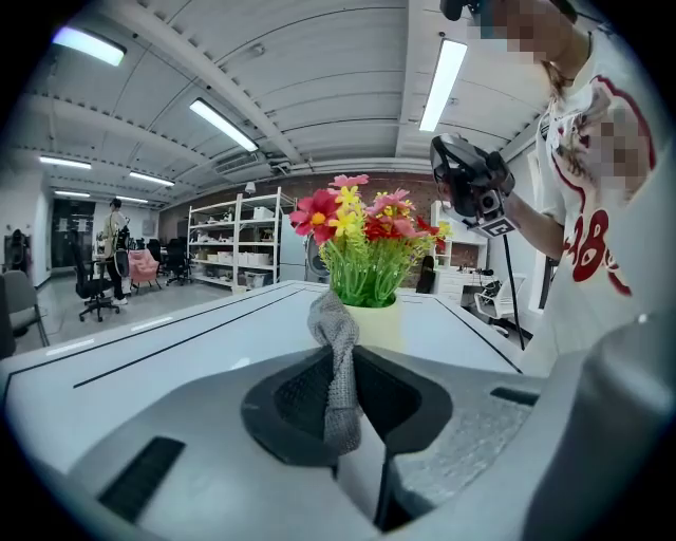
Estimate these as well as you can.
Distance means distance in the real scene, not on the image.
<question>Checking: how far is the point at x=404, y=187 from the point at x=209, y=150?</question>
<answer>Straight line: 4.05 meters.</answer>
<question>Calculate the distance from the point at x=356, y=154 to the point at x=204, y=283.</question>
<answer>Just about 4.72 meters.</answer>
<question>Given 0.09 meters, is the pale pot at x=381, y=325 nearer the camera than that? Answer yes or no.</question>
<answer>no</answer>
<question>Report the depth value at the point at x=252, y=302.</question>
<answer>Its depth is about 0.36 meters.</answer>
<question>I need to know which is nearer the camera, the point at x=399, y=148 or the point at x=356, y=154.</question>
<answer>The point at x=399, y=148 is the nearer one.</answer>
